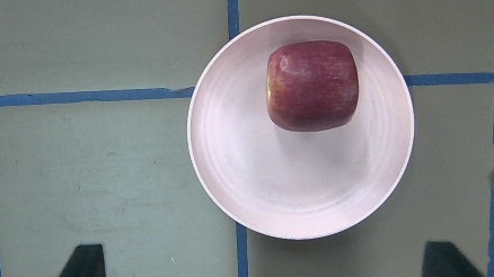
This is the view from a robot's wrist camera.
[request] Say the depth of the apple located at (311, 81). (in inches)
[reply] 15.5 inches.
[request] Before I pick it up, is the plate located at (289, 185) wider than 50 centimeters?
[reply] No.
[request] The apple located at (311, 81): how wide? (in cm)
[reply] 6.9 centimeters.
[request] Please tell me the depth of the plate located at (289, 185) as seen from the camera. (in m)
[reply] 0.485 meters.
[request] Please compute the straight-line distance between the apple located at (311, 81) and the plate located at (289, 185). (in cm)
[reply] 12.6 centimeters.
